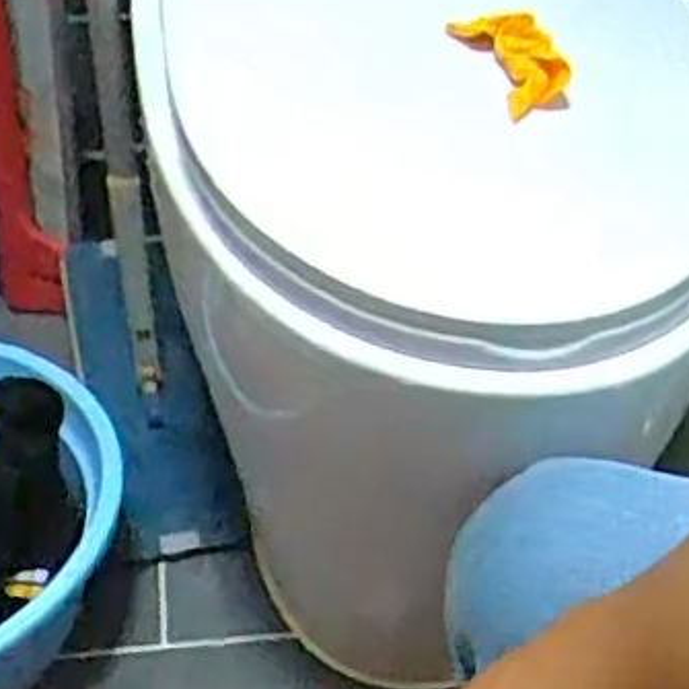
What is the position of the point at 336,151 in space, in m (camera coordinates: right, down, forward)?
(-0.008, -0.194, 1.178)

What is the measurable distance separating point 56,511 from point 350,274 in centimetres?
53.0

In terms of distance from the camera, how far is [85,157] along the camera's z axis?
4.111 feet

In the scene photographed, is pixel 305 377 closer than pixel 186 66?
Yes

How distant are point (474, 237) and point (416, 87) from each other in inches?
9.95

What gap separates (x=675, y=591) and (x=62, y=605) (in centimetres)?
53.6

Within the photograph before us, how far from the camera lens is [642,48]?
1148 mm

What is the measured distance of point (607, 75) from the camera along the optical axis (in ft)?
3.847

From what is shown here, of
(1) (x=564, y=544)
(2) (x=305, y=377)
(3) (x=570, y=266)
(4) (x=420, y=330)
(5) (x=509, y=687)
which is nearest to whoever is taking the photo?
(5) (x=509, y=687)

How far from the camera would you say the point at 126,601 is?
992mm

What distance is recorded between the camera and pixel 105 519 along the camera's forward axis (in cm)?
91.5

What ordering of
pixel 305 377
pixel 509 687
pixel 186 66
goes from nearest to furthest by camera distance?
pixel 509 687 < pixel 305 377 < pixel 186 66

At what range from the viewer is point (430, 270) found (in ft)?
4.386

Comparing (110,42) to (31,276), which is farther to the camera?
(31,276)

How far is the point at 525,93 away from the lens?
71.0 centimetres

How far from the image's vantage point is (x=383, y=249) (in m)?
1.302

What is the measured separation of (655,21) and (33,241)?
2.256 feet

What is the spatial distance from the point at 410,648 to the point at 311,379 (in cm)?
30.3

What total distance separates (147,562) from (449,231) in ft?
1.691

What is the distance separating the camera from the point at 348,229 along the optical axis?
1270 millimetres

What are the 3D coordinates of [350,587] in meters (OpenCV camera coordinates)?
(0.005, 0.183, 0.871)

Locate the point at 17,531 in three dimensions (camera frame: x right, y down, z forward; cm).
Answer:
(-24.1, 13.8, 85.5)

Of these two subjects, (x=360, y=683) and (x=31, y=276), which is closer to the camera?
(x=360, y=683)
